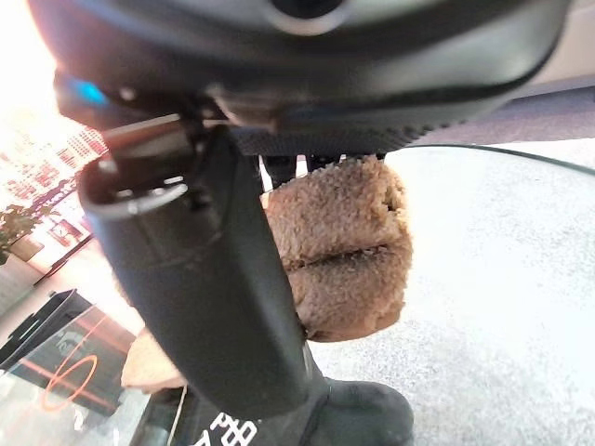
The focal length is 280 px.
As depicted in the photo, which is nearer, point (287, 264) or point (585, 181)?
point (287, 264)

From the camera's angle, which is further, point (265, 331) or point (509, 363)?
point (509, 363)

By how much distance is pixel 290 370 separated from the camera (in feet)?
0.260

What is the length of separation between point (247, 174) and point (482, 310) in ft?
1.748

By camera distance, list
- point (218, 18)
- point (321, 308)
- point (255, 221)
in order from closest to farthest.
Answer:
point (218, 18), point (255, 221), point (321, 308)

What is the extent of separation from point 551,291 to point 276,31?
572 millimetres

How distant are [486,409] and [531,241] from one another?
322 millimetres

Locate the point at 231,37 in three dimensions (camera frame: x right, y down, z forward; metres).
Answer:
(-0.009, -0.027, 0.039)

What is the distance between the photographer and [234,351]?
0.069 m

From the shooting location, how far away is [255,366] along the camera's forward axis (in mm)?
74

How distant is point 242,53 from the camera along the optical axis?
1.62 inches

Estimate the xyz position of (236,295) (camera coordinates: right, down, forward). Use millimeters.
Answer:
(-13, 14, 61)

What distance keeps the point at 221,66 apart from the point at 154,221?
2.7 cm

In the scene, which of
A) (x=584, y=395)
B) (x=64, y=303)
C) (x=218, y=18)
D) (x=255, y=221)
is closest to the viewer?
(x=218, y=18)

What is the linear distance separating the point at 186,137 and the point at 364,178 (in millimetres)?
53

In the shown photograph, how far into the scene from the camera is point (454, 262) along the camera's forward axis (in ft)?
1.881

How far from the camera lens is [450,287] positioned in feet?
1.736

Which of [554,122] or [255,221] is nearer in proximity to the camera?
[255,221]

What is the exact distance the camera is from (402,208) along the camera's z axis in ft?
0.297

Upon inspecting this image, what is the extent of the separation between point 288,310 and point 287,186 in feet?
0.133

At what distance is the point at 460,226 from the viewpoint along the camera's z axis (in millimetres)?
637

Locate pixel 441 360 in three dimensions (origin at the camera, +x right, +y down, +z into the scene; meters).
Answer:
(0.227, 0.202, 0.440)

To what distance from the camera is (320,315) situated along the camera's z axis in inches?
3.47
